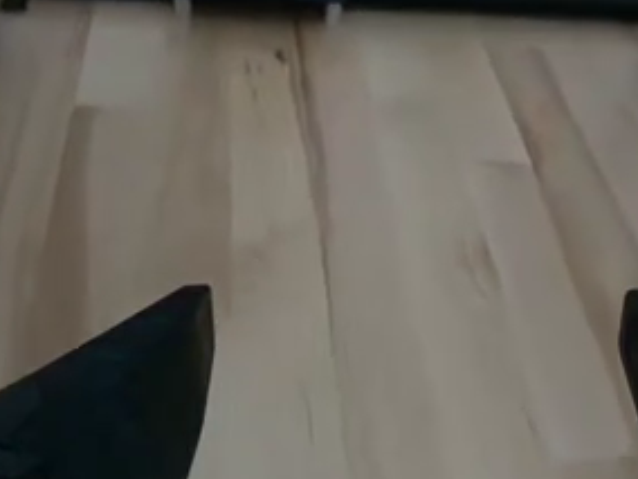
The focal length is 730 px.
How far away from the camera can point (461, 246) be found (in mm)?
396

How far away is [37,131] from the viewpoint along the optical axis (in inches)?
16.77

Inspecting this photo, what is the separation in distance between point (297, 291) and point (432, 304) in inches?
2.70

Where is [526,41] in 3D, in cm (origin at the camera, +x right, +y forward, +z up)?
(15.8, 53.5, 15.0)

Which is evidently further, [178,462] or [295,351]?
[295,351]

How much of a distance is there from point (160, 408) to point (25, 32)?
1.519 feet

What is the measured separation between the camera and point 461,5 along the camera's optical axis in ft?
1.79

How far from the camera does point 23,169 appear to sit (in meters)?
0.41

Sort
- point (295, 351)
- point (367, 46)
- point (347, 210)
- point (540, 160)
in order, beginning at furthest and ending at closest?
point (367, 46) → point (540, 160) → point (347, 210) → point (295, 351)

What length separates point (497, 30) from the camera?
0.54 meters

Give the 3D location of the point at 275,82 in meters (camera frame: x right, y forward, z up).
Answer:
(-0.028, 0.476, 0.104)

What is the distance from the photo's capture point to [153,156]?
421mm

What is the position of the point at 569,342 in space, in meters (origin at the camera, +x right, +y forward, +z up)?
(0.126, 0.360, -0.052)

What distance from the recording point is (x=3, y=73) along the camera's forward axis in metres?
0.46

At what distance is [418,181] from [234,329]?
14.7 cm

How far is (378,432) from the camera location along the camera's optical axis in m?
0.32

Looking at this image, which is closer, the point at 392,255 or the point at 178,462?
the point at 178,462

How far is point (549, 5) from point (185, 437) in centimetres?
54.4

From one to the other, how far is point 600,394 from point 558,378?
2.1 cm

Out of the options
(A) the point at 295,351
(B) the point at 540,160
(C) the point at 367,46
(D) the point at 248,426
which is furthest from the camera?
(C) the point at 367,46

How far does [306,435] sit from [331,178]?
158 mm

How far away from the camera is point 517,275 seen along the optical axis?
1.268 feet

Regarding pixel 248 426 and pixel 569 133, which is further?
pixel 569 133
